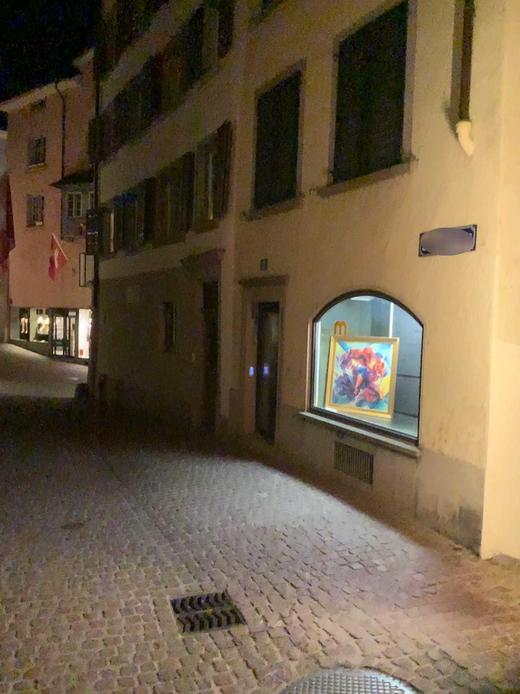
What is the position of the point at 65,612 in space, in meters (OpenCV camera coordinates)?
(-1.17, 1.65, 3.48)

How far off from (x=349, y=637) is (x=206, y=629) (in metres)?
0.83

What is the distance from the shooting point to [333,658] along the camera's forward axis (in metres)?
3.03

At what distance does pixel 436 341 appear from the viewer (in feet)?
15.6

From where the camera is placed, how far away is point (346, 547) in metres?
4.56

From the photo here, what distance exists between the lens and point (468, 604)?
3676 millimetres

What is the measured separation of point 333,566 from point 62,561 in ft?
6.47

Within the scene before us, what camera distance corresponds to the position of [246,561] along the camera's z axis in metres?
4.30

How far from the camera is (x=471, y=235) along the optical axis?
458cm

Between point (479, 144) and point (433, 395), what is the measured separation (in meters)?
2.04

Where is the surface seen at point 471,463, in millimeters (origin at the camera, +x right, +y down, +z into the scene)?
(1690, 987, 4586)

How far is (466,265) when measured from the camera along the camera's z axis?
4.62 m

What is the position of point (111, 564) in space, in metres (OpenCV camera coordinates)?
(-1.08, 1.64, 4.21)

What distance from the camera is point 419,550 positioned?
460cm

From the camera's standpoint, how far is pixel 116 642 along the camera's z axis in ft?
10.5
